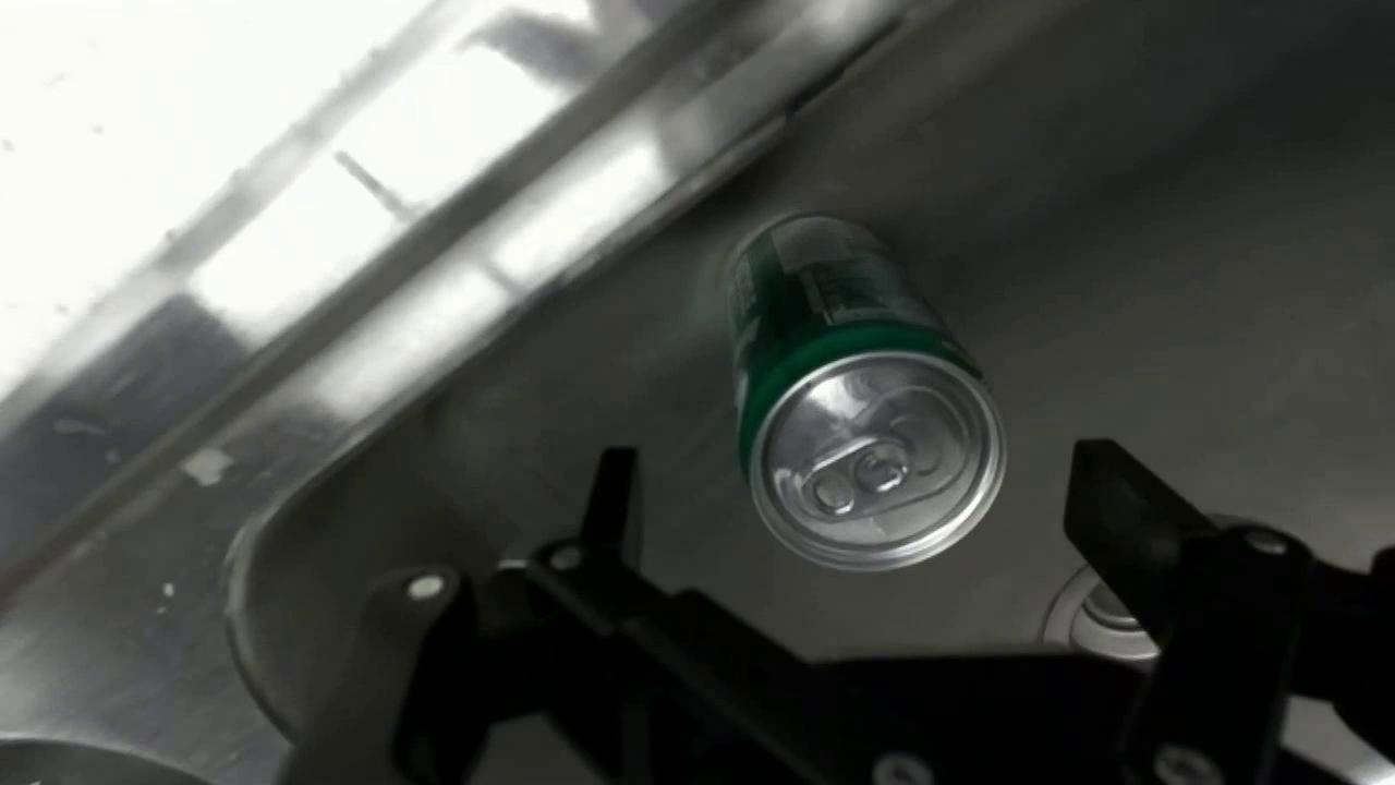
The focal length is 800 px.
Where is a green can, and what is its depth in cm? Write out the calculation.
Position in the image: (869, 421)
Endpoints: (738, 441), (957, 343)
Apparent span = sqrt((957 - 738)**2 + (441 - 343)**2) = 240 px
Actual span ~ 4.9 cm
Depth = focal length * actual span / apparent span = 800 * 4.9 / 240 = 16.3 cm
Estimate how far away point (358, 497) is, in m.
0.194
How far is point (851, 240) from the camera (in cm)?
22.5
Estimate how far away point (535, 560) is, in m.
0.115
